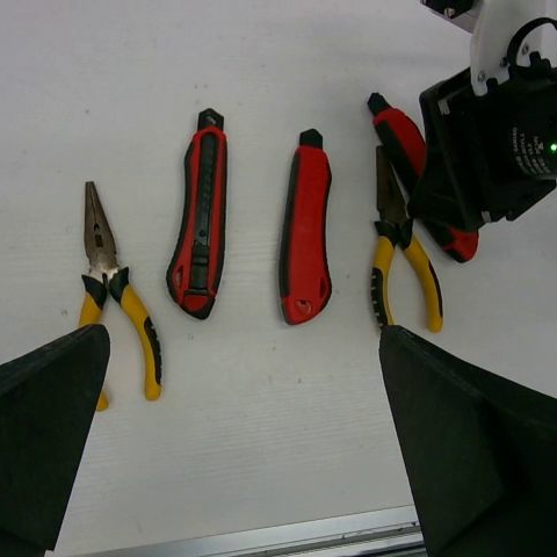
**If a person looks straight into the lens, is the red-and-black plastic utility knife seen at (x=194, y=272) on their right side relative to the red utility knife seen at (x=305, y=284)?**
Yes

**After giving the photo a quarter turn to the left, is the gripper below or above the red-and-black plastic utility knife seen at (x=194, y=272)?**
Above

